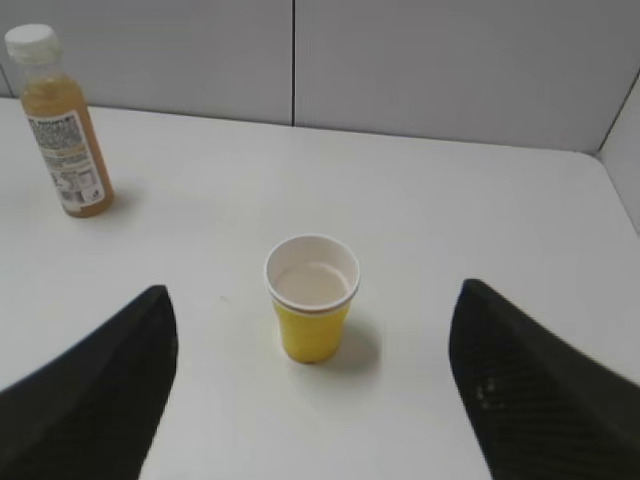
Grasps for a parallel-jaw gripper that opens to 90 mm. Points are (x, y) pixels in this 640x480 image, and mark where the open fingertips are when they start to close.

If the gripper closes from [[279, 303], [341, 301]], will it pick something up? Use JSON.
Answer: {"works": false, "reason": "too_narrow"}

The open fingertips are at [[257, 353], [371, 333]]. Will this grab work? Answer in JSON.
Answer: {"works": false, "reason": "slips"}

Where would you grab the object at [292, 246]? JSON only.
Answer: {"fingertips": [[253, 315], [367, 318]]}

